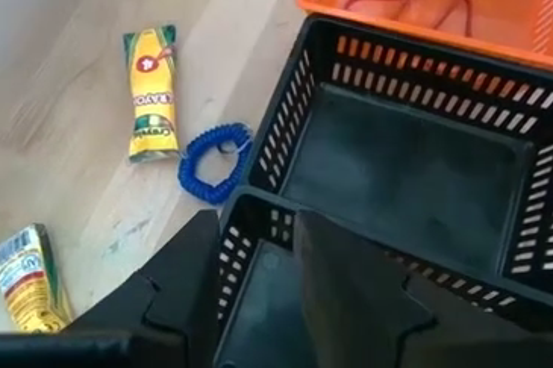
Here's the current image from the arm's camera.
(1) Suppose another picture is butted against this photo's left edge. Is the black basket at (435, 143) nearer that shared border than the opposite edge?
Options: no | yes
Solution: no
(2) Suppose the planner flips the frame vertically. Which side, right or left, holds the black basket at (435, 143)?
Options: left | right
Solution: right
